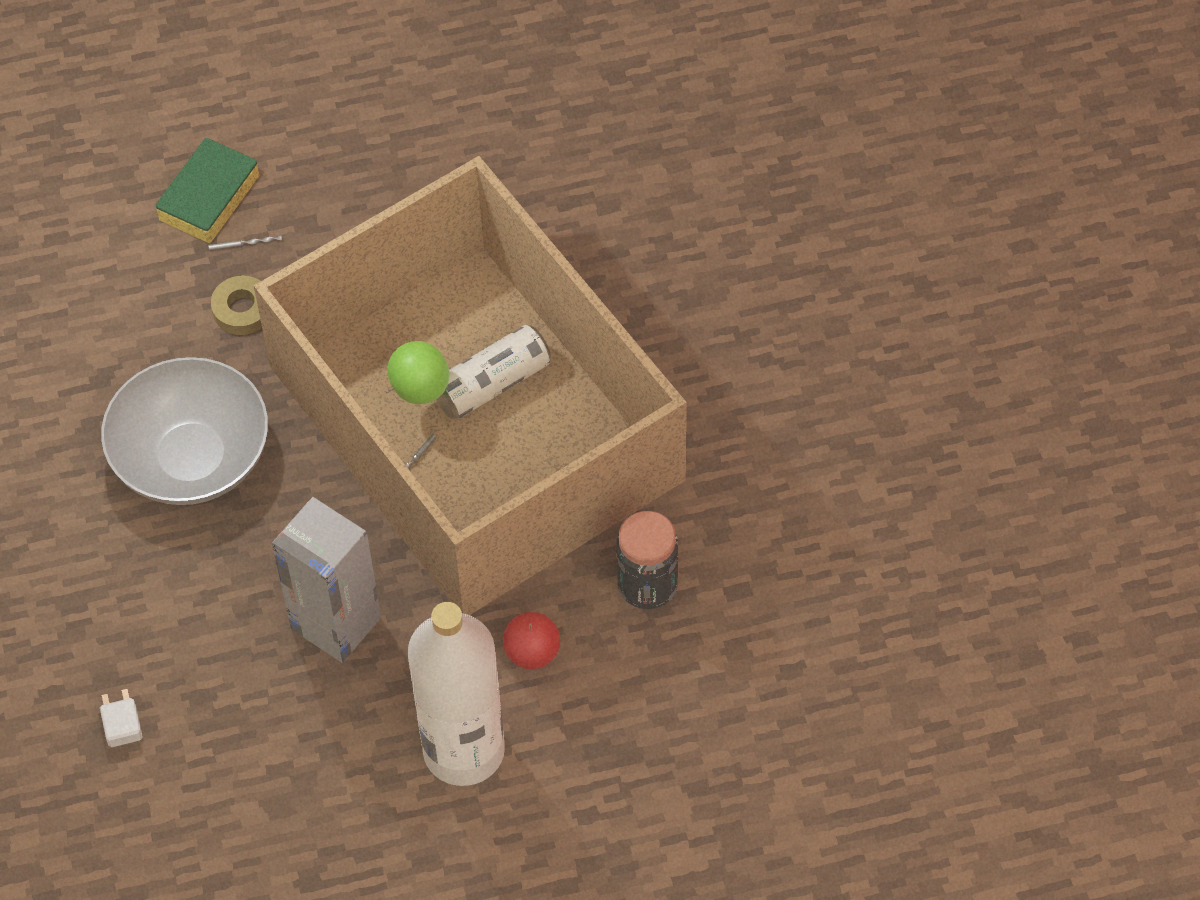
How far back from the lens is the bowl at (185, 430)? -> Approx. 3.60 m
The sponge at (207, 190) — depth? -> Approx. 3.74 m
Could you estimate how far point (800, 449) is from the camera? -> Approx. 3.58 m
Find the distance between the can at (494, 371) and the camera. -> Approx. 3.58 m
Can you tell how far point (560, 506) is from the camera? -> Approx. 3.42 m
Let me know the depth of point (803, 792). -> Approx. 3.37 m
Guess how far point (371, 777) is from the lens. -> Approx. 3.39 m
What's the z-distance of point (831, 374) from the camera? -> Approx. 3.63 m
